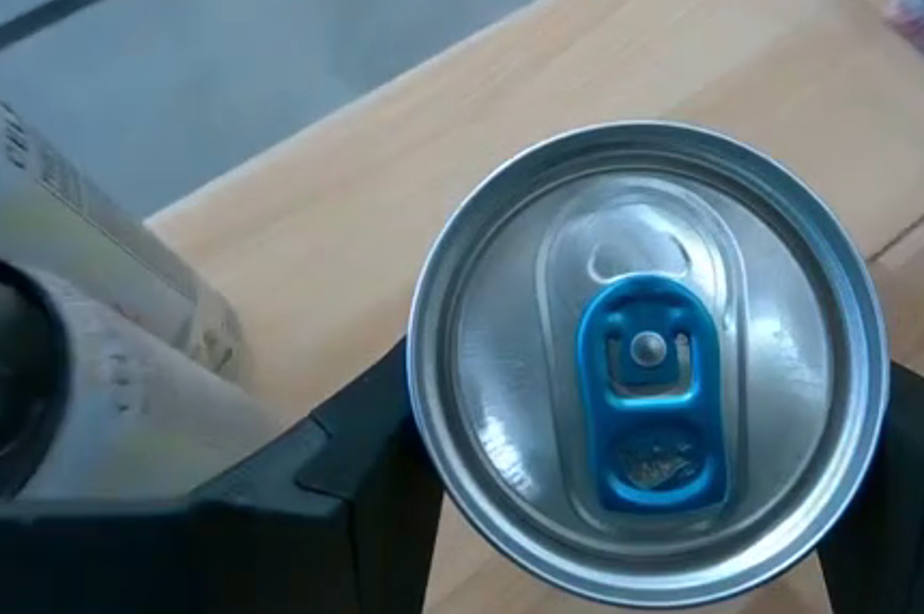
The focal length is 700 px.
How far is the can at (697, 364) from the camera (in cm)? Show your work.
Real size ≈ 5.2 cm
Endpoints: (409, 364), (888, 364)
Size in pixels = 888 - 409 = 479 px
Distance from the camera = focal length * real size / size in pixels = 700 * 5.2 / 479 = 7.6 cm
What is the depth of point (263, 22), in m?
1.59
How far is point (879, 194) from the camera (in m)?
0.31
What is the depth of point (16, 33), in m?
1.56
